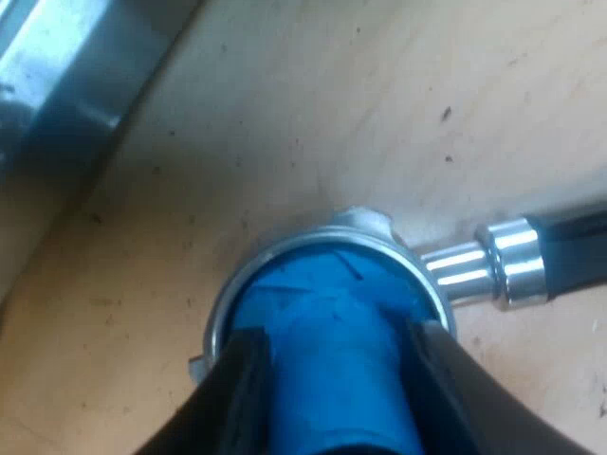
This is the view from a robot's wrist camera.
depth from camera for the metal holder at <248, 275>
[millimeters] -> approximately 126 millimetres
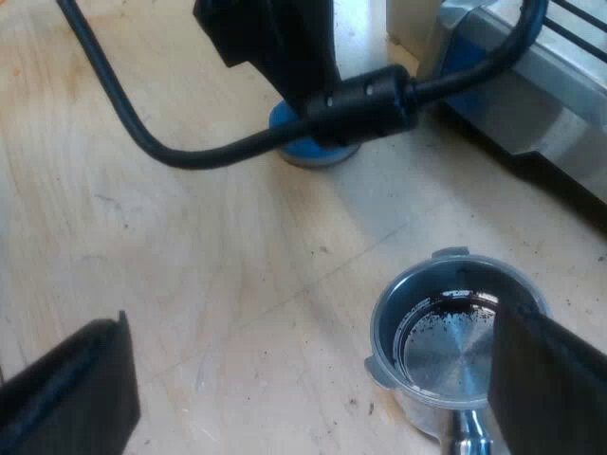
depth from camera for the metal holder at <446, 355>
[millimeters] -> approximately 222 millimetres
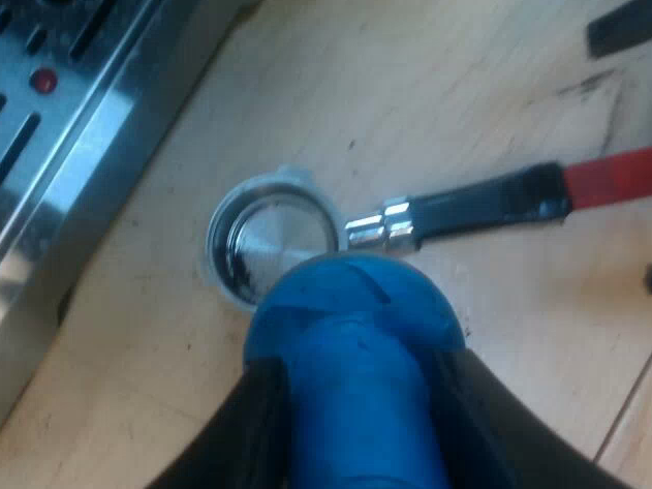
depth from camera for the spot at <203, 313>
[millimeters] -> approximately 294 millimetres
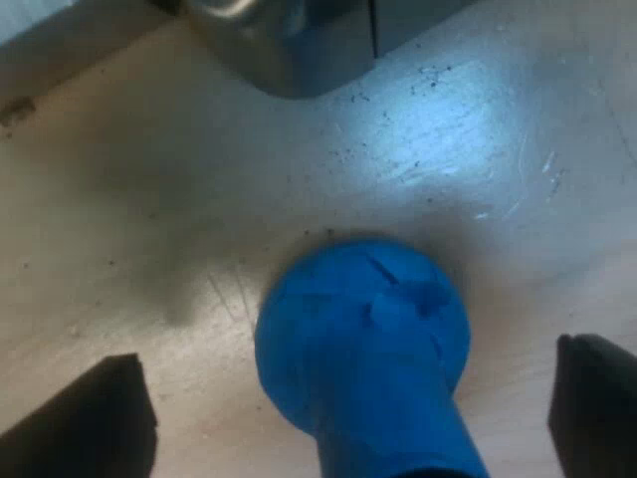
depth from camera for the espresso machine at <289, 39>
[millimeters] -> approximately 82 millimetres
